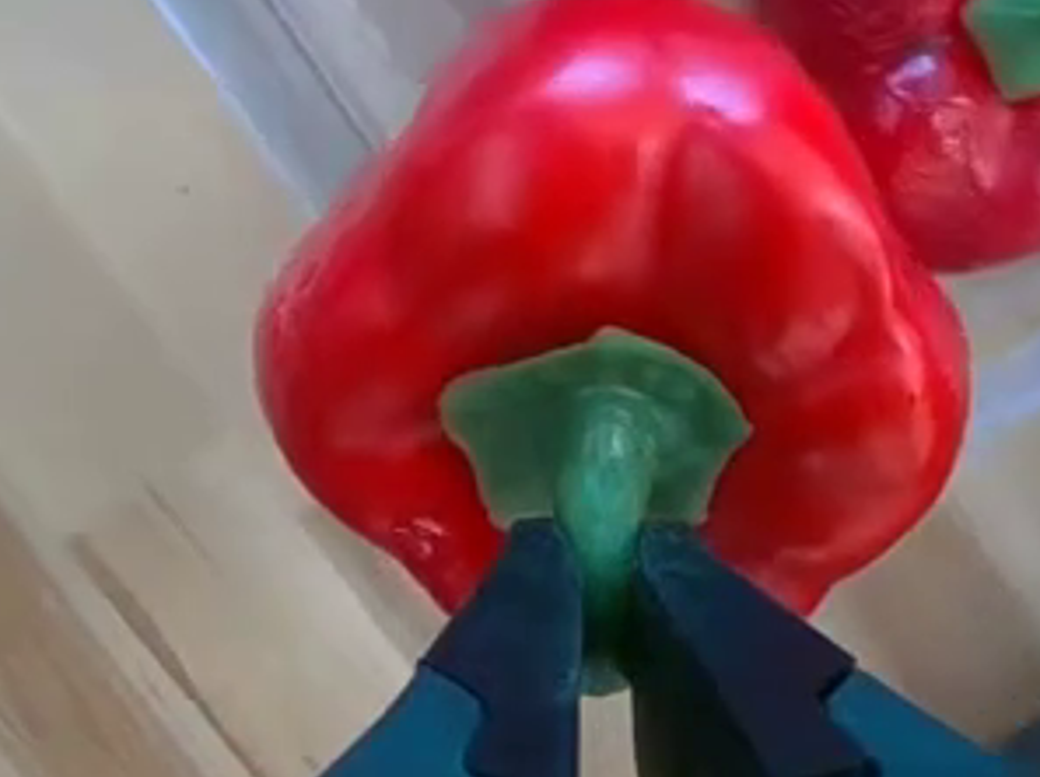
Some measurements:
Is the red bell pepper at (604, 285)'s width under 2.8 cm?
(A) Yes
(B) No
B
